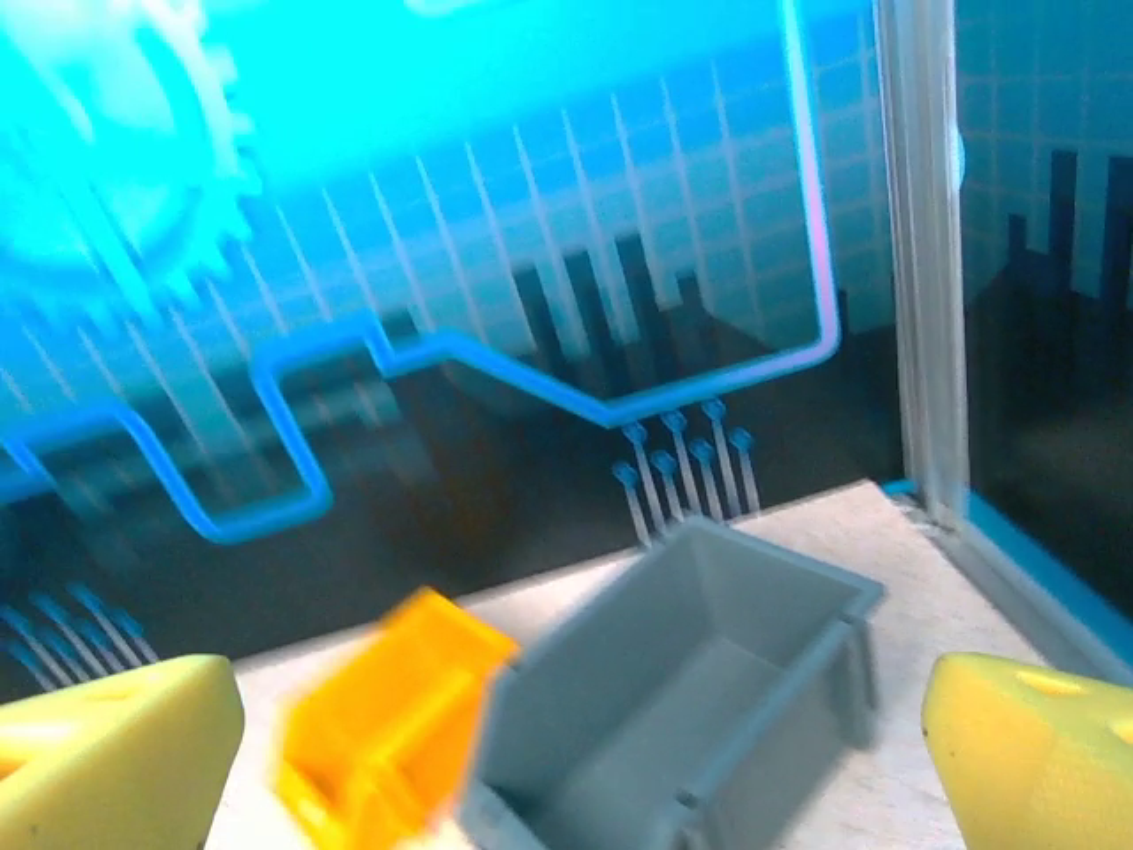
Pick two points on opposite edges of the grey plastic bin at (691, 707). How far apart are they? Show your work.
Real size ≈ 22.5 cm
Opposite edges: (494, 683), (873, 683)
Size in the image = 873 − 494 = 379 px
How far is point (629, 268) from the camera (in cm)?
56.4
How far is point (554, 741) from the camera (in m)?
0.454
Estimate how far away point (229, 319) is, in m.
0.554
